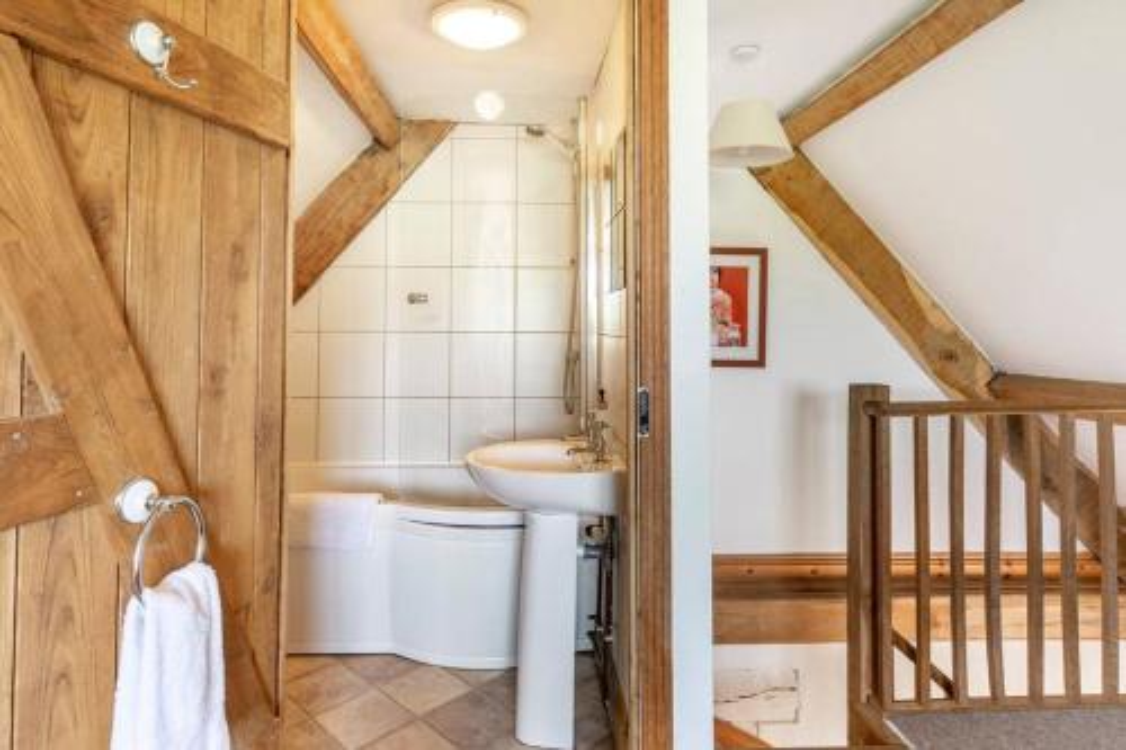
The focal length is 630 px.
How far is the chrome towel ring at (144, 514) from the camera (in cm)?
91.3
